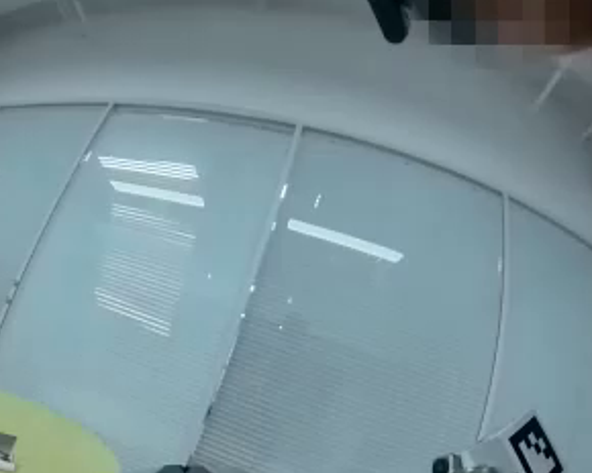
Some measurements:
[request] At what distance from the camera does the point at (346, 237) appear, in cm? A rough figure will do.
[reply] Estimated at 143 cm.
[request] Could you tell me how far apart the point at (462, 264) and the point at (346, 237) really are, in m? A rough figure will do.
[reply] About 0.57 m, straight-line.
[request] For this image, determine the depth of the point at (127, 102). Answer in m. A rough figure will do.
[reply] It's roughly 1.66 m from the lens.
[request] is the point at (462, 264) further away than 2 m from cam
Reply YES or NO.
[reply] NO
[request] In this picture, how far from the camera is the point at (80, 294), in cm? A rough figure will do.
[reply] 112 cm.
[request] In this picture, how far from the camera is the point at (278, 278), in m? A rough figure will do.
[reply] About 1.30 m.
